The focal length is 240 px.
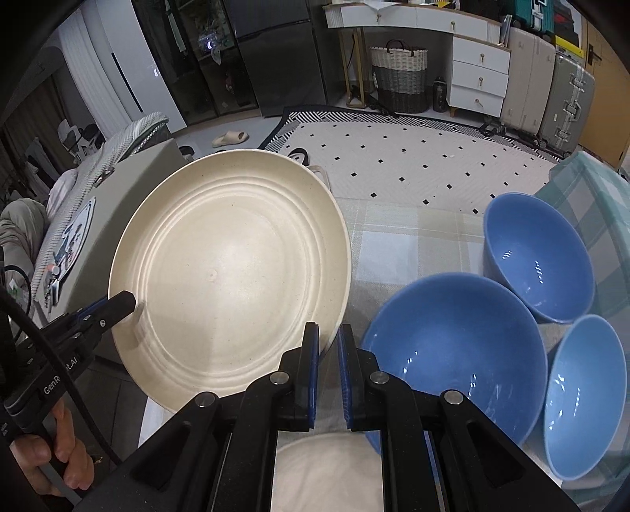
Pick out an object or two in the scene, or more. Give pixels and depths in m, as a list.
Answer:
- large cream plate [232, 276]: 0.168 m
- patterned rug [414, 158]: 1.052 m
- checked tablecloth [414, 244]: 0.335 m

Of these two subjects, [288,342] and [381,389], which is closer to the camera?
[381,389]

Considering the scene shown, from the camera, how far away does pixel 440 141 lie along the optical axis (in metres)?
1.112

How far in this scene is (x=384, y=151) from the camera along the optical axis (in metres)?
1.105

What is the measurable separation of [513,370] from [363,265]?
0.764 ft

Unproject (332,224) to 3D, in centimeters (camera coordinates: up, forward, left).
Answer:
(3.0, 15.4, -0.4)

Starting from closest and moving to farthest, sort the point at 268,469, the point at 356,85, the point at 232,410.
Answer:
1. the point at 268,469
2. the point at 232,410
3. the point at 356,85

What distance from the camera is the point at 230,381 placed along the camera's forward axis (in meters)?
0.142

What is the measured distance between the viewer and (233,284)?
167 mm

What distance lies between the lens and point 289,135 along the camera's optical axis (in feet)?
4.370

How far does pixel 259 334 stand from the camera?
0.157m

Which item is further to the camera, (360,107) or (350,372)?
(360,107)

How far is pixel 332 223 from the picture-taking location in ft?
0.504

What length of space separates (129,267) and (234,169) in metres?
0.121

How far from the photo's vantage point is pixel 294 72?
3.897ft

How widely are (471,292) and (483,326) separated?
0.146 feet

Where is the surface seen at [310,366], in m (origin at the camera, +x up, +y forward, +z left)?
(-0.035, 0.085, 0.006)

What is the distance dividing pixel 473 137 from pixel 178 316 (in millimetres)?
1638
